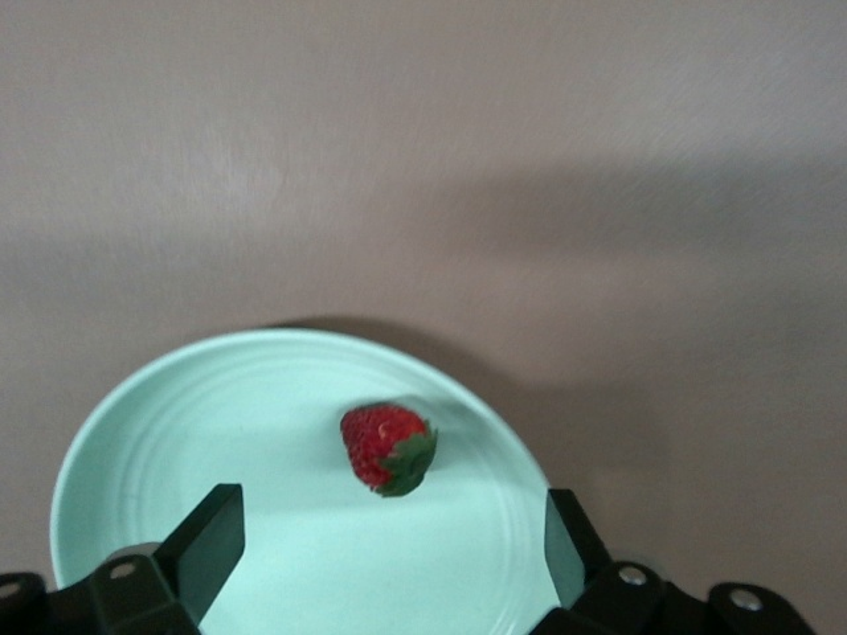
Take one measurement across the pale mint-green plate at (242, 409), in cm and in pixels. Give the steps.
Physical size ≈ 18.0 cm
Edges: (58, 482), (545, 482)
Size in the image = 545 − 58 = 487 px
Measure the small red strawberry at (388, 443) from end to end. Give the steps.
Physical size ≈ 3.2 cm
Edges: (388, 404), (388, 495)
Size in the image = 495 − 404 = 91 px
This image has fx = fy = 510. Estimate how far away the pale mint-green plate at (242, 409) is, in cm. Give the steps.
Depth = focal length × physical size / size in the image = 510 × 18.0 / 487 = 18.9 cm
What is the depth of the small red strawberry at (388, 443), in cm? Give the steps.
Depth = focal length × physical size / size in the image = 510 × 3.2 / 91 = 17.9 cm
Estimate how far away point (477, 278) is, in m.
0.190
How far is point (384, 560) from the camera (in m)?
0.215
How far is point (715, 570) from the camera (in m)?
0.214
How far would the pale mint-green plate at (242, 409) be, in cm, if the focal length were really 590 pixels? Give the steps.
Depth = focal length × physical size / size in the image = 590 × 18.0 / 487 = 21.8 cm
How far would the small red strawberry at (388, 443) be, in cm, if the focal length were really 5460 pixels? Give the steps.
Depth = focal length × physical size / size in the image = 5460 × 3.2 / 91 = 192.0 cm
